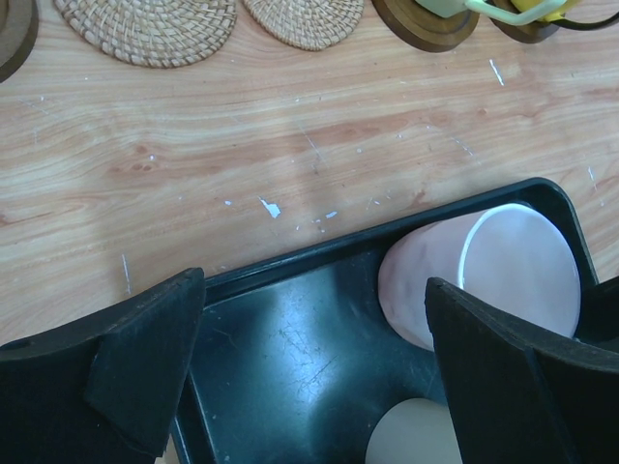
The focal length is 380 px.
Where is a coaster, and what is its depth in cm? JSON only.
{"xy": [142, 33], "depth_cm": 22.4}
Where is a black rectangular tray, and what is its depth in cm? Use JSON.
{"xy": [300, 366], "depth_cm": 23.7}
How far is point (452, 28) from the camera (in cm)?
31.3
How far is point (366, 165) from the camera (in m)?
0.276
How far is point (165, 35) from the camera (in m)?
0.229
